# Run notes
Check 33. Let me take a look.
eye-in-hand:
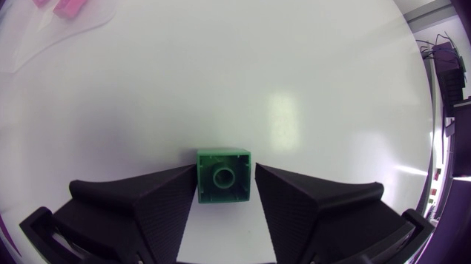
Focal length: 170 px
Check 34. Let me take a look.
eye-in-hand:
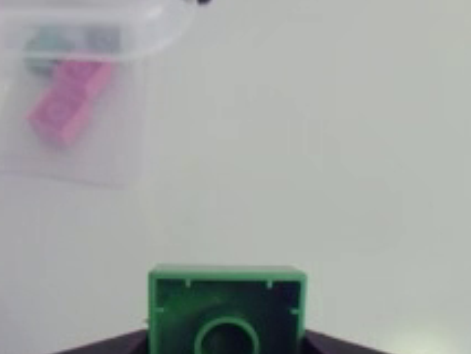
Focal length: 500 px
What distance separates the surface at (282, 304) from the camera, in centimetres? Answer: The surface at (282, 304) sits about 10.4 cm away.
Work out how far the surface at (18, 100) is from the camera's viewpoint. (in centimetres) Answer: Its depth is about 24.4 cm.
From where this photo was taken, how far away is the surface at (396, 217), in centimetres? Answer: It's about 34.0 cm away.
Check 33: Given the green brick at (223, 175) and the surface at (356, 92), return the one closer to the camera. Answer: It looks like the green brick at (223, 175) is nearer.
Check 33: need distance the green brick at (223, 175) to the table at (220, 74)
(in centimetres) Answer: Straight line: 7.1 cm.
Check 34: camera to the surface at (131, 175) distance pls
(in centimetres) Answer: That's 33.4 cm.
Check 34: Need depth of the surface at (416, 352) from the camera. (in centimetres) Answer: Roughly 29.5 cm.
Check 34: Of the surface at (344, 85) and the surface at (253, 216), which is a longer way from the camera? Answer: Looks like the surface at (344, 85).
